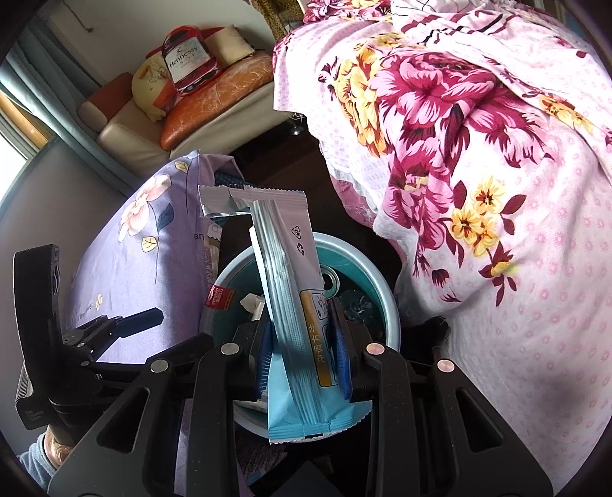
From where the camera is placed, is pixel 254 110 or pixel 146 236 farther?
pixel 254 110

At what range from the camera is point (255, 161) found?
116.6cm

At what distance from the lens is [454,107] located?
0.382 ft

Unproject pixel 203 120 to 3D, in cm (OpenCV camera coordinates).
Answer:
(-42.3, -54.3, 84.0)

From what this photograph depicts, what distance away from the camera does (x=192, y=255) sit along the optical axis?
1.064 ft

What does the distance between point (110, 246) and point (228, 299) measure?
345 mm

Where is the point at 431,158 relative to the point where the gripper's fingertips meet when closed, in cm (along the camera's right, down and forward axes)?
(9.4, -10.1, 1.6)

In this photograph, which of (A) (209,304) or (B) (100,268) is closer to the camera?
(A) (209,304)

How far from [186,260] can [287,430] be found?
282 millimetres

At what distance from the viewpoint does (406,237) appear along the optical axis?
10.48 inches

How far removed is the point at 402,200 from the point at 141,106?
4.619 feet

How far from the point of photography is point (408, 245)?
27.9cm

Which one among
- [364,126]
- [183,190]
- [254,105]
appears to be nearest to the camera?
[364,126]

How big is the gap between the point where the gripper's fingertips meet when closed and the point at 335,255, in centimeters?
14.2

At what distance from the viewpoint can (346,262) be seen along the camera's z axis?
0.846 feet

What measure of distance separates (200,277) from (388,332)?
0.849 feet

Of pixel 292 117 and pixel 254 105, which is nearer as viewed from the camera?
pixel 254 105

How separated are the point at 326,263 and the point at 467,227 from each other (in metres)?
0.195

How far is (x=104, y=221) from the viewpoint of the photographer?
81.2 cm

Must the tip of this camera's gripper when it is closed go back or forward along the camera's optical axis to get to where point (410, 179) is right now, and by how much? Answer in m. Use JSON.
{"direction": "forward", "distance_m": 0.047}

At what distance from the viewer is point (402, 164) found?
175 mm

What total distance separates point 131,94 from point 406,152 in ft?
4.880

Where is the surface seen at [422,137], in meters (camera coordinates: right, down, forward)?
(0.090, -0.082, 0.146)

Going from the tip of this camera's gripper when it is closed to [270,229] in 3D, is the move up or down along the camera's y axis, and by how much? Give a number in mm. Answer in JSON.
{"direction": "up", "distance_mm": 44}

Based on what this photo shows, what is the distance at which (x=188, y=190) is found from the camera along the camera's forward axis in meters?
0.388

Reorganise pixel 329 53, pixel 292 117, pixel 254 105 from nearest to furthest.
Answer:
pixel 329 53 < pixel 254 105 < pixel 292 117

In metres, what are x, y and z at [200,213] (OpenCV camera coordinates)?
(-0.178, -0.058, 0.383)
